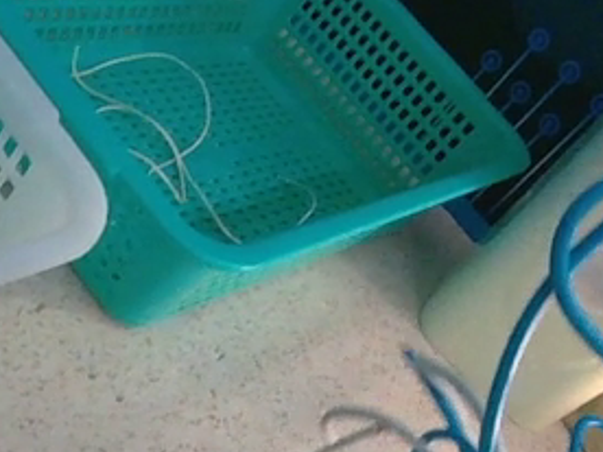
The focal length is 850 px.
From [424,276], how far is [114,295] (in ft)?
0.913

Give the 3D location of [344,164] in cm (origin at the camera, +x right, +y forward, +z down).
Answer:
(3.2, 65.8, -4.5)

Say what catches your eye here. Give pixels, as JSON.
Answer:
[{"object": "whitish cord", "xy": [158, 114]}, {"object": "teal basket", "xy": [306, 223]}, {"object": "blue cord", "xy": [595, 247]}]

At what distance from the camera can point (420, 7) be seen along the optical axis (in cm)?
77.0

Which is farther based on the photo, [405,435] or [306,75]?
[306,75]

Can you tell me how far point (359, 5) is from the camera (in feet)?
2.161

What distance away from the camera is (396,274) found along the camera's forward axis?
2.005 ft

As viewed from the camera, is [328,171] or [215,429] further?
[328,171]

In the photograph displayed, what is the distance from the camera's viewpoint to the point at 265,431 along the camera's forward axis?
1.449 ft

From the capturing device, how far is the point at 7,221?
1.140ft

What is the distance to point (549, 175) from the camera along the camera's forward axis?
540 mm

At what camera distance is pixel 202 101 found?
0.616 metres

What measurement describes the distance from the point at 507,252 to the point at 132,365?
25.0 cm

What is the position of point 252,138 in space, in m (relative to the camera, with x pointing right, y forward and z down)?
(-0.036, 0.617, -0.061)

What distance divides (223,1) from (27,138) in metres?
0.340

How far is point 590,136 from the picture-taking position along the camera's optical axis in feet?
1.681

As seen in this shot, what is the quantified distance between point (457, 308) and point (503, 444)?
9.3 cm

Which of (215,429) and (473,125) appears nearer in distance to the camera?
(215,429)
